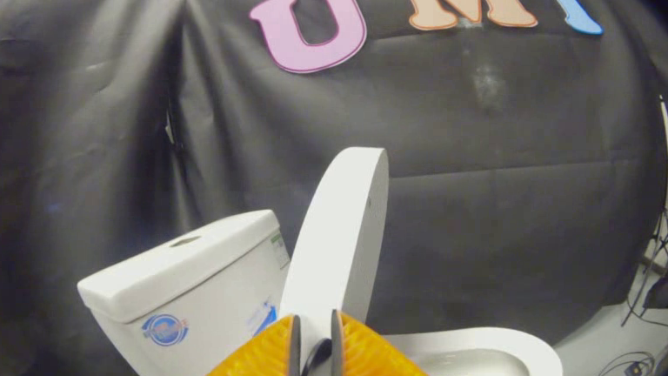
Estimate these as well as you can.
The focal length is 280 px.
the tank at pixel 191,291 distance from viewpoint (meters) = 0.28
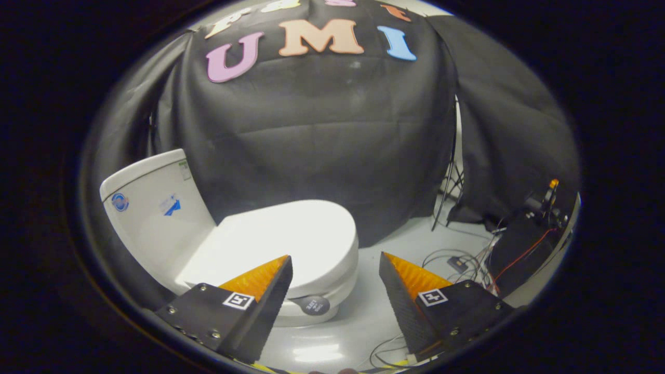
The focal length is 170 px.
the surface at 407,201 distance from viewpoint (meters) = 0.82
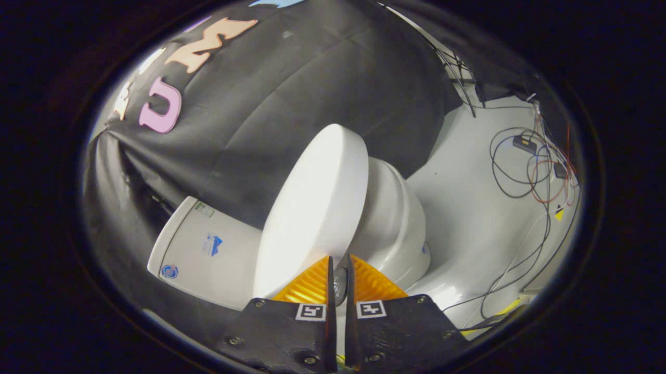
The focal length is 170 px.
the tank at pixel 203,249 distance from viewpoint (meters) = 0.33
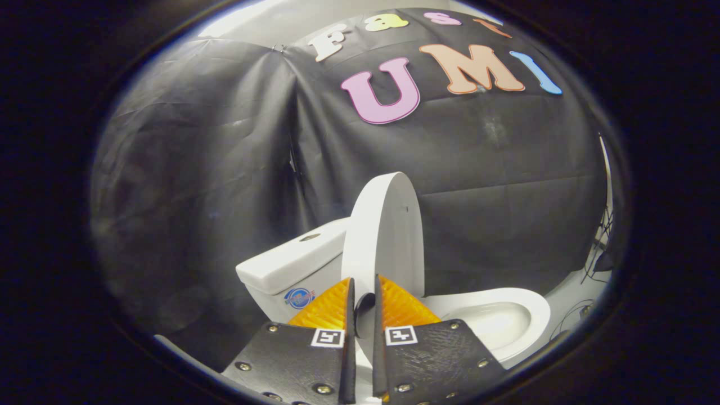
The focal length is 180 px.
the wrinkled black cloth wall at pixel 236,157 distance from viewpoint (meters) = 0.50
